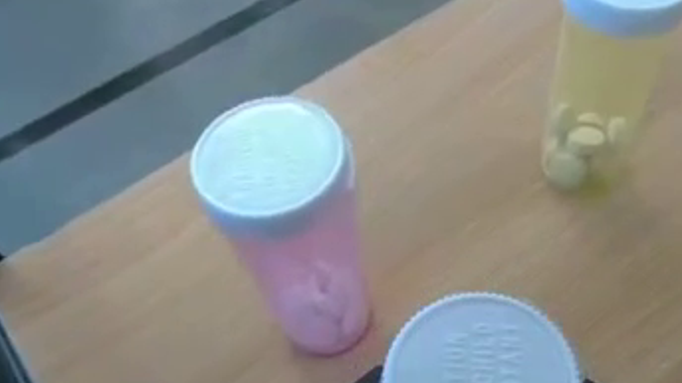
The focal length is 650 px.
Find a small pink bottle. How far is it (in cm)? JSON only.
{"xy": [272, 155], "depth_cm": 10.4}
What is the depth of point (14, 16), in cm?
174.2
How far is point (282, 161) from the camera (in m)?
0.103
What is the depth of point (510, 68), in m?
0.193
